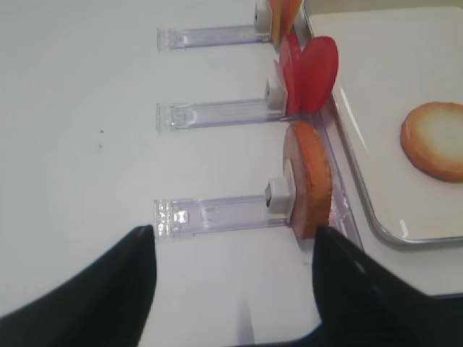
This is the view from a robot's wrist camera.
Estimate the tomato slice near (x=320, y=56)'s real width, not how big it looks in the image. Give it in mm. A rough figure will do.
36
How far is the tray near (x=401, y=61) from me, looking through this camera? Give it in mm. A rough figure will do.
454
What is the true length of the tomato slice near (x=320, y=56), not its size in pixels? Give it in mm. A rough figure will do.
78
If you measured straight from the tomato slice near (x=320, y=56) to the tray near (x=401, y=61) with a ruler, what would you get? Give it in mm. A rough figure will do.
160
